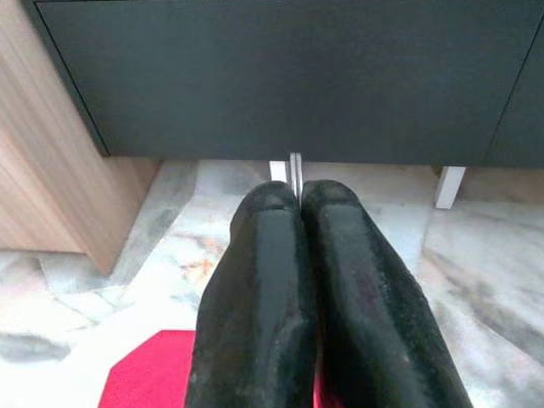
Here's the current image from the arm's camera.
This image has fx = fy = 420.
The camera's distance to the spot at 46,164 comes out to 73.2 cm.
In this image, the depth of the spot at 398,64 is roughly 64.3 cm.
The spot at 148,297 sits 88.9 cm from the camera.
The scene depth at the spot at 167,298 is 88.2 cm.
